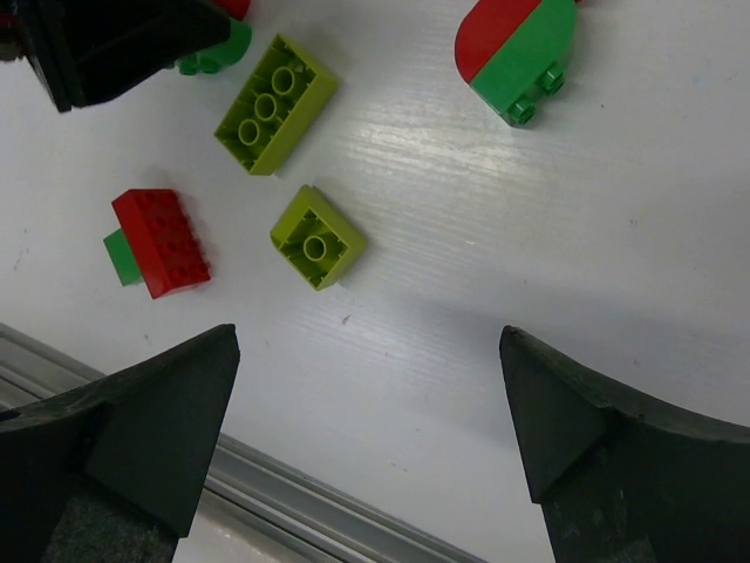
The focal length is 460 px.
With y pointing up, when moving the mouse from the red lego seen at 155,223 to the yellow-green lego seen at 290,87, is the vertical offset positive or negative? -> positive
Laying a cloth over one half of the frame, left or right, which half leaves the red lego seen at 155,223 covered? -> left
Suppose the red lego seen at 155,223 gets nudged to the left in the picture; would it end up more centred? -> no
